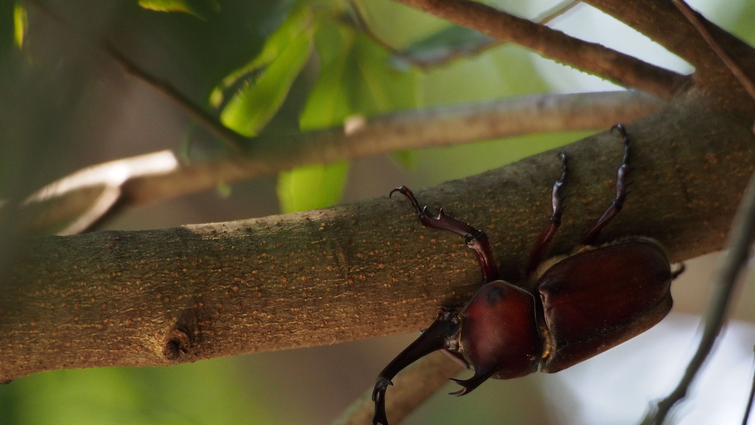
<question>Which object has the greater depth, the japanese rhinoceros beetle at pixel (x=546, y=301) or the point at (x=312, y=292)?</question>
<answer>the japanese rhinoceros beetle at pixel (x=546, y=301)</answer>
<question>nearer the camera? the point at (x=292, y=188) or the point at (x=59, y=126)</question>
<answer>the point at (x=59, y=126)</answer>
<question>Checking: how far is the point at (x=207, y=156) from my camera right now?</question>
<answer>approx. 21.2 cm</answer>
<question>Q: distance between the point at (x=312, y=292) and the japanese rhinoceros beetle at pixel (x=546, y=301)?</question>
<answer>approx. 4.7 cm</answer>
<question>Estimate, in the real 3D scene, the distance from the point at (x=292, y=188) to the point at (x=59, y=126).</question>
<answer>approx. 13.9 cm</answer>
